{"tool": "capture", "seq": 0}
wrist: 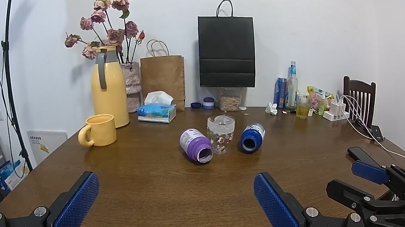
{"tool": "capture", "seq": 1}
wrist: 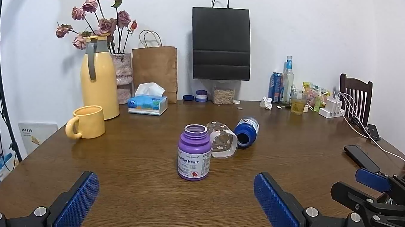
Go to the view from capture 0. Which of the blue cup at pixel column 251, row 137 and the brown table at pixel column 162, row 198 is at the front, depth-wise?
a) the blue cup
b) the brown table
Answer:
b
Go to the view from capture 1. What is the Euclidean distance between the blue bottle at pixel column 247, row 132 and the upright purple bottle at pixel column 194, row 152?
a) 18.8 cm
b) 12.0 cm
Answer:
a
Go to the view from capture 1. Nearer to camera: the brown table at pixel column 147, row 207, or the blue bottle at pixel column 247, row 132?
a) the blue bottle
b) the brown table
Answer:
b
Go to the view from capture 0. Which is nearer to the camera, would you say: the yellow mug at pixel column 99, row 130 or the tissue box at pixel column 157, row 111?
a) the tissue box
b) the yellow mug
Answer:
b
